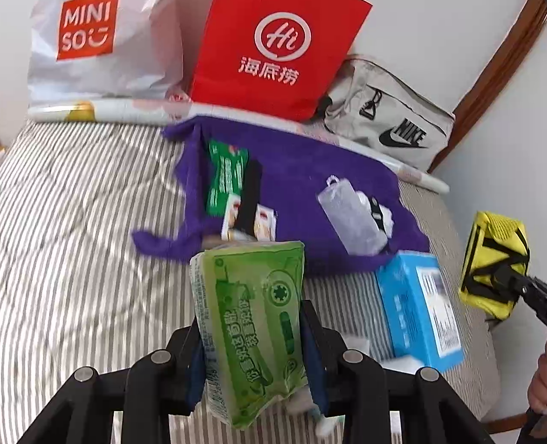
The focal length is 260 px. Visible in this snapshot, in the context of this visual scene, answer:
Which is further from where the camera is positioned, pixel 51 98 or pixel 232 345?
pixel 51 98

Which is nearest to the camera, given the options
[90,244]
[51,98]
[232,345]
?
[232,345]

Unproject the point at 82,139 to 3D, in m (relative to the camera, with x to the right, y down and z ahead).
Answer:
(-0.256, -0.119, 0.276)

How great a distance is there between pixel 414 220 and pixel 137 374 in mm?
422

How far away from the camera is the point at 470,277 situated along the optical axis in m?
0.22

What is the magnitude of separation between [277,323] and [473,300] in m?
0.25

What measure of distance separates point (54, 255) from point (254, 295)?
22.9 cm

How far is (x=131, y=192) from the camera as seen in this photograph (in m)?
0.27

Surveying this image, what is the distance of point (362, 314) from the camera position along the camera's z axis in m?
0.29

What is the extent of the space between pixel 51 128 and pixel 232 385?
409 mm

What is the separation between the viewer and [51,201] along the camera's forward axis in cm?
21.6

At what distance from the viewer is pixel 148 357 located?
0.07 m

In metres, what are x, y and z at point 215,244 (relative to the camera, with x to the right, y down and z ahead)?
(-0.045, 0.017, 0.199)

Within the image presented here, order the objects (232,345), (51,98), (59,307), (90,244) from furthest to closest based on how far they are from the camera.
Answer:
(51,98), (90,244), (59,307), (232,345)

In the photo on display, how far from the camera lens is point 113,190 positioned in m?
0.26

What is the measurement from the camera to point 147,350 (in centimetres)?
18.4

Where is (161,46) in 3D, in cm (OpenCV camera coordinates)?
(-14.6, -24.2, 27.4)

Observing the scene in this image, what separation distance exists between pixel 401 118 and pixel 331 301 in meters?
0.39

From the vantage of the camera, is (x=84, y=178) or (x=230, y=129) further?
(x=230, y=129)

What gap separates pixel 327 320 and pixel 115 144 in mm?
342

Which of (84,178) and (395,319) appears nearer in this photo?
(84,178)

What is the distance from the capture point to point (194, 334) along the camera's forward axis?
0.09 m

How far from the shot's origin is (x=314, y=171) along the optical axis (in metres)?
0.40
